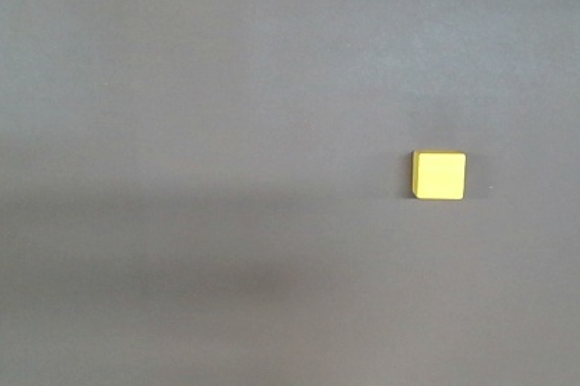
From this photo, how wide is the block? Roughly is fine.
6 cm.
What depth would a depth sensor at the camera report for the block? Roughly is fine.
58 cm.
